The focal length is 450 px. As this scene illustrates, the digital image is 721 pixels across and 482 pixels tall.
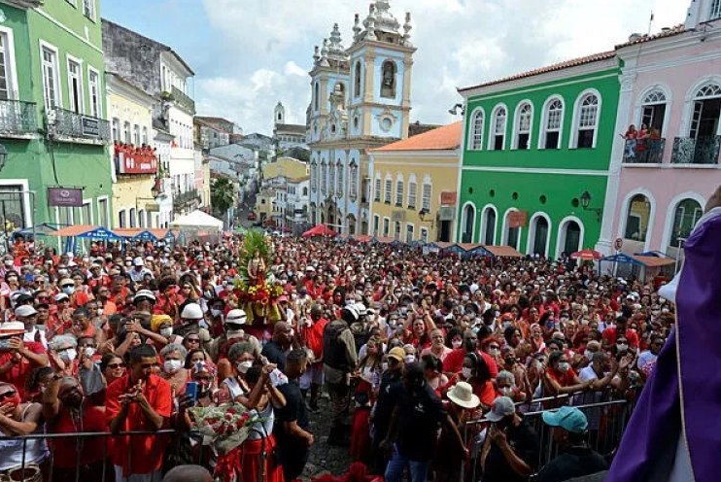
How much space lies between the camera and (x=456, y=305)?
8808 millimetres

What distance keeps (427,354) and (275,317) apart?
3204 millimetres

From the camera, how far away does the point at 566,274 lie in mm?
15014

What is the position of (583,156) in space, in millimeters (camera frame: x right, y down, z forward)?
(8856, -3341, 17944)

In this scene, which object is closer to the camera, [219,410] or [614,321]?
[219,410]

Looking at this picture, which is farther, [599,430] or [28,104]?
[28,104]

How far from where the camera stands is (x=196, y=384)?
389 centimetres

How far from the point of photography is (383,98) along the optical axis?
35.8 m

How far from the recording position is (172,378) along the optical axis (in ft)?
13.6

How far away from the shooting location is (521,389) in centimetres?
480

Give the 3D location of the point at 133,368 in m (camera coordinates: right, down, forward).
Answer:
(-1.80, 1.01, 3.57)

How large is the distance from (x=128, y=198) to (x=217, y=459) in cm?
2029

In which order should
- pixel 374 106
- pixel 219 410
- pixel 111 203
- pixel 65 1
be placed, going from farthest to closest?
1. pixel 374 106
2. pixel 111 203
3. pixel 65 1
4. pixel 219 410

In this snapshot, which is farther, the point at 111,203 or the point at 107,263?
the point at 111,203

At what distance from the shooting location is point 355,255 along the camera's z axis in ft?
60.1

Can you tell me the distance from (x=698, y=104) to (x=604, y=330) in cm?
1124

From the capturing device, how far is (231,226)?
56.6m

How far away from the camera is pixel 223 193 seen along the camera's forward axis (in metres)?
55.7

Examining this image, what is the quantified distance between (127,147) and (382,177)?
18062 mm

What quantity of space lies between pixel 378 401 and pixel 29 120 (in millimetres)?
13305

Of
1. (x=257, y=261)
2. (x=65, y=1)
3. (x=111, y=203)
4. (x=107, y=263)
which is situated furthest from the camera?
(x=111, y=203)

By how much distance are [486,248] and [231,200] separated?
150ft

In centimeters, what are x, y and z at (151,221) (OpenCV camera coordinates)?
(-1143, -109, 2462)
